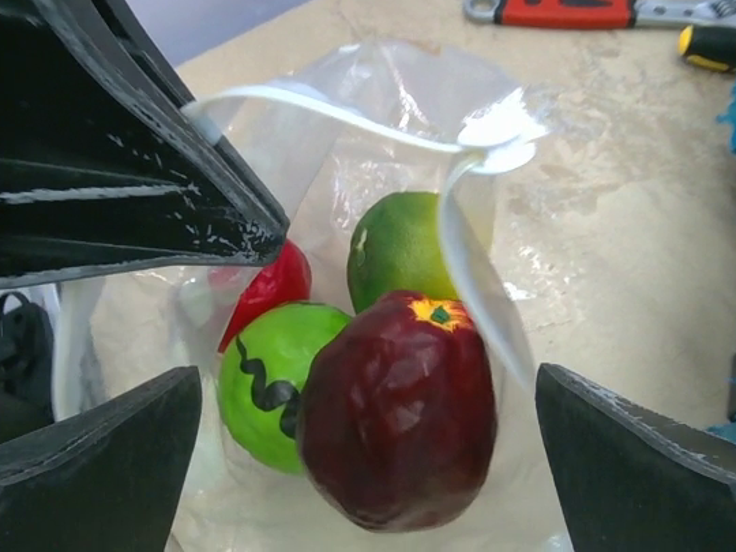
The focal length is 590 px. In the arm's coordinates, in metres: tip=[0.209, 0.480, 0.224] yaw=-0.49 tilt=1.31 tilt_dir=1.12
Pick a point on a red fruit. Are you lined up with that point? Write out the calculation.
Red fruit: pixel (398, 401)
Spot straight below the gripper: (387, 427)
Offset right in the image ≈ 0.004 m
Offset up in the image ≈ 0.008 m
Image right, in the arm's axes = (cos(yaw), sin(yaw)) = (cos(-0.49), sin(-0.49)) = (0.882, -0.471)
Image up, in the arm's axes = (-sin(yaw), cos(yaw)) = (0.471, 0.882)
Move = offset right × image right + offset up × image up = 0.004 × (0.882, -0.471) + 0.008 × (0.471, 0.882) = (0.007, 0.005) m
New position = tip + move = (0.209, 0.480) + (0.007, 0.005) = (0.216, 0.485) m
Length of the move = √(0.007² + 0.005²) = 0.009 m
Lined up (within 0.02 m)? 0.009 < 0.02, so yes
